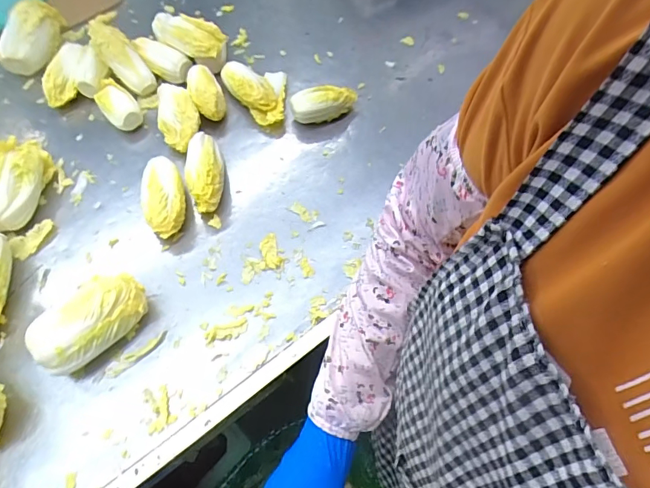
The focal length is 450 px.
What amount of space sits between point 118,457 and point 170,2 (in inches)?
31.78

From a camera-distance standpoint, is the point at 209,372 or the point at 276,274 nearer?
the point at 209,372

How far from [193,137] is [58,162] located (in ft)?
0.723

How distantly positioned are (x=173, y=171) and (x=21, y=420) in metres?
0.353

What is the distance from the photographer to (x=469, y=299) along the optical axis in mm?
248

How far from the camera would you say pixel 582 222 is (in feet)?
0.650

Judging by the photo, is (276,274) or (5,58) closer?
(276,274)

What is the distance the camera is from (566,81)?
0.641 ft

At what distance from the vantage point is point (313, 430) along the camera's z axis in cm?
40.2

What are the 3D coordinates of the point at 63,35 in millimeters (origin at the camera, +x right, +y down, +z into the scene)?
(-505, -400, 850)

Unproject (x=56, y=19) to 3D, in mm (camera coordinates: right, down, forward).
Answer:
(-496, -415, 815)

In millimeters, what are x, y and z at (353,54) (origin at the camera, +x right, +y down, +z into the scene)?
(50, -342, 810)

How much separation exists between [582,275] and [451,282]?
8.0 centimetres

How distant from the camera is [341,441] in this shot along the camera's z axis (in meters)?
0.393

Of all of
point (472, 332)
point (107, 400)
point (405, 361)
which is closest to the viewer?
point (472, 332)

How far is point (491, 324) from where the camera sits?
0.227 m

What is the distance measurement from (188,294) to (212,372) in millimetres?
109

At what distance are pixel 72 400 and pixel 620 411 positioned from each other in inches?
21.30

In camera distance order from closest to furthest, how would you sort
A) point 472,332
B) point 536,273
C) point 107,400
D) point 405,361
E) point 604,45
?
point 604,45
point 536,273
point 472,332
point 405,361
point 107,400

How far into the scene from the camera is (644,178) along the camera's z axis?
0.180m

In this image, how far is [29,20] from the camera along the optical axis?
776 mm

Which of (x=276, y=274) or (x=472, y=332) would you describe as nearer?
(x=472, y=332)

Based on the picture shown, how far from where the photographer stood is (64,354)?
0.478m
